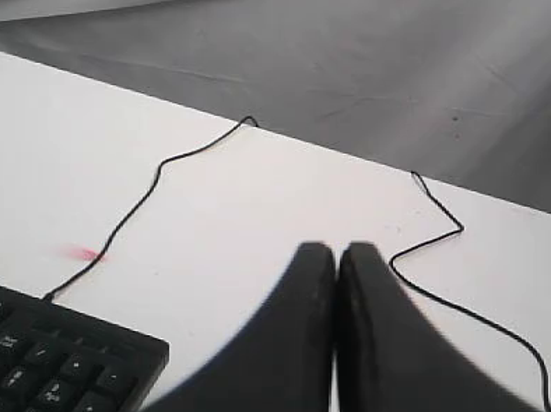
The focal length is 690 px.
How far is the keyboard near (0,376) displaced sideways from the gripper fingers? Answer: My estimate is 15.4 cm left.
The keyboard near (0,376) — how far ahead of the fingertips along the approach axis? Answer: About 16.9 cm, forward only.
